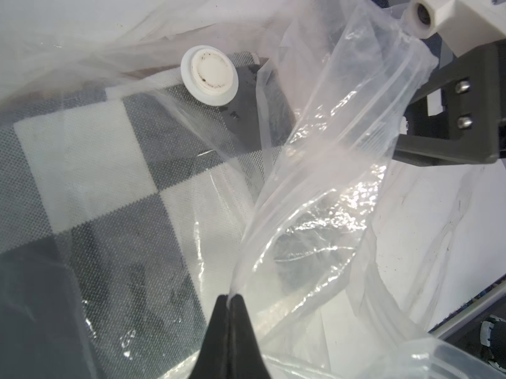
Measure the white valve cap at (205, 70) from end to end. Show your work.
Physical span ≈ 5.7 cm
Edges: (188, 50), (230, 100)
Apparent span = √((230 - 188)² + (100 - 50)²) = 65 px
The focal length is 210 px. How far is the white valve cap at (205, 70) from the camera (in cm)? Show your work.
Distance = focal length · physical span / apparent span = 210 · 5.7 / 65 = 18.4 cm
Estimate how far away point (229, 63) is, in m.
0.203
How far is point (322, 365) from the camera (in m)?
0.268
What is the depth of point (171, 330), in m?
0.168
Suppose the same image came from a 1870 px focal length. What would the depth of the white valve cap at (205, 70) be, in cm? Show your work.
Distance = focal length · physical span / apparent span = 1870 · 5.7 / 65 = 164.0 cm
